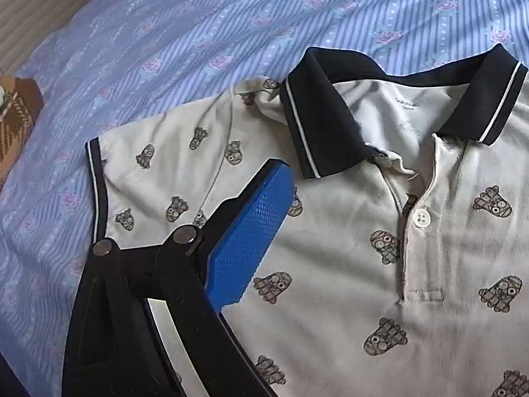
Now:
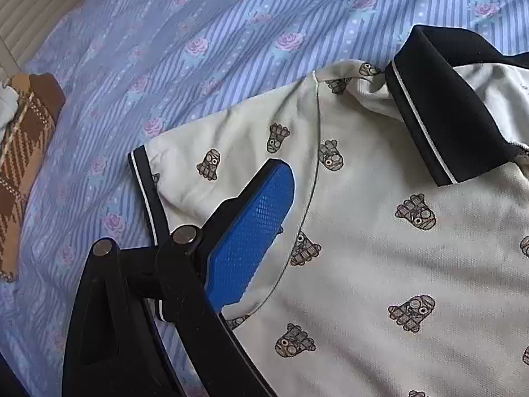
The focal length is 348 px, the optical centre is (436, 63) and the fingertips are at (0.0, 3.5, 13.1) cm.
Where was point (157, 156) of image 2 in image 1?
[107, 146]
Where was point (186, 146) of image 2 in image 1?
[130, 140]
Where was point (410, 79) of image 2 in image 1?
[297, 91]
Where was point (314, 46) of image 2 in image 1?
[238, 66]
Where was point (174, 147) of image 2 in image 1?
[121, 139]
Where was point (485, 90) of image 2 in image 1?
[359, 102]
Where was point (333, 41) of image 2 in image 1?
[253, 62]
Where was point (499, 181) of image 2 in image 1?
[358, 179]
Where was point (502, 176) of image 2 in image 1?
[361, 175]
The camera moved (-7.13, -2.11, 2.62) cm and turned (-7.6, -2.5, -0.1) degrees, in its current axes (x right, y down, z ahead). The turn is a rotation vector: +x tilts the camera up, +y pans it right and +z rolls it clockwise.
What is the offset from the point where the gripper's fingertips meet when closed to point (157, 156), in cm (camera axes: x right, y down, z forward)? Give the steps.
In image 1: (107, 146)
Lens distortion: too large to triangulate
Depth ≈ 17.3 cm
Right of the camera ≈ -19.0 cm
Down from the camera ≈ 6.3 cm
Offset = (right, down, depth) - fingertips = (-19.0, 6.3, 17.3) - (0.0, 3.5, 13.1) = (-19.0, 2.8, 4.2) cm
Between the fingers? no
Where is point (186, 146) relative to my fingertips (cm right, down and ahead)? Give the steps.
In image 1: (130, 140)
Lens distortion: too large to triangulate
Depth ≈ 19.0 cm
Right of the camera ≈ -17.3 cm
Down from the camera ≈ 5.8 cm
Offset = (right, down, depth) - fingertips = (-17.3, 5.8, 19.0) - (0.0, 3.5, 13.1) = (-17.3, 2.3, 5.9) cm
Between the fingers? no
